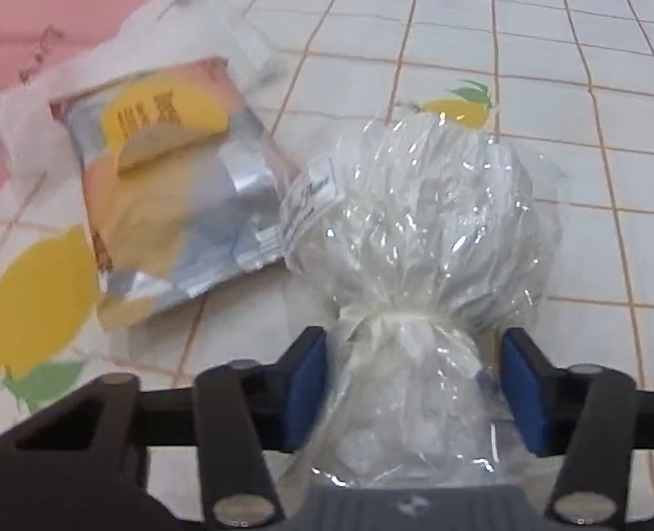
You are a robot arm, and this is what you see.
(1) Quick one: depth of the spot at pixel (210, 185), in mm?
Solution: 191mm from the camera.
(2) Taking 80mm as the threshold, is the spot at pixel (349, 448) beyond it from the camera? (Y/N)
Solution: Y
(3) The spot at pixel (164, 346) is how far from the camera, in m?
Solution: Around 0.187m.
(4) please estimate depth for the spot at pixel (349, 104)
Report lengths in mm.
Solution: Somewhere near 262mm.
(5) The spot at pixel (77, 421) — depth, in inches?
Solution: Its depth is about 3.2in.
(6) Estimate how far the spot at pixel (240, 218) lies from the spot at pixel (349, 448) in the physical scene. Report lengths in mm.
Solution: I'd say 101mm.
